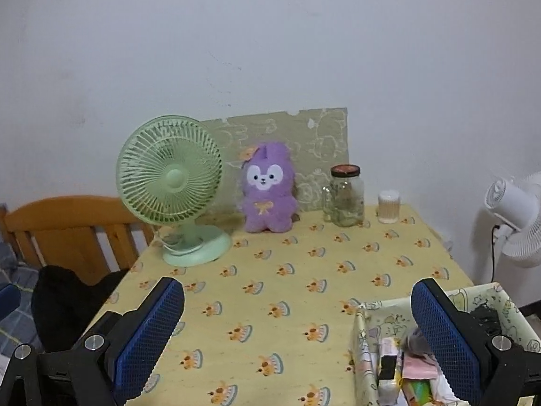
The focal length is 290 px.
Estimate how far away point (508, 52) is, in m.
0.636
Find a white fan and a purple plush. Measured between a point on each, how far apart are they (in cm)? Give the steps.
White fan: at (533, 207), depth ≈ 60.8 cm
Purple plush: at (269, 205), depth ≈ 69.1 cm
Gap in the image plane ≈ 72.3 cm
Depth gap = 69.1 - 60.8 = 8.3 cm
Distance = sqrt(gap in the image plane^2 + depth gap^2) = sqrt(72.3^2 + 8.3^2) = 72.8 cm
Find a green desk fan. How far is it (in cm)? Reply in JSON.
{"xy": [170, 165], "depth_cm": 48.1}
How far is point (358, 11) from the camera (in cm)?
62.4
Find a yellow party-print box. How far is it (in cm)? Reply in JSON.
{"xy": [384, 318], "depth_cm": 31.3}
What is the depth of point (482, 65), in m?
0.660
